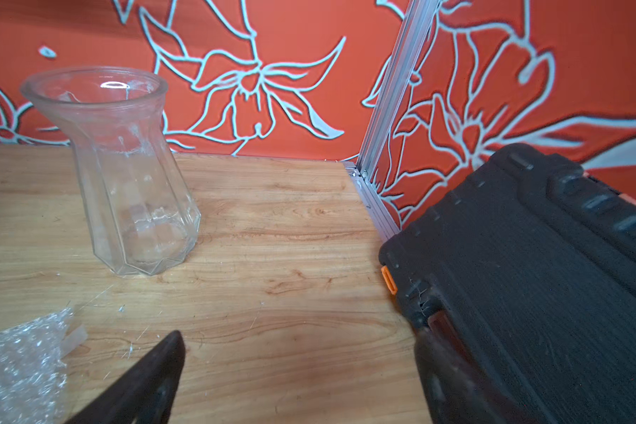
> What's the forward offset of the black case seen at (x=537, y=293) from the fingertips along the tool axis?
7.2 cm
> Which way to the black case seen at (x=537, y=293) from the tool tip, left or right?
right
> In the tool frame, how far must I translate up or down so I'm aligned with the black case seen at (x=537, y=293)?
down by 4.7 cm
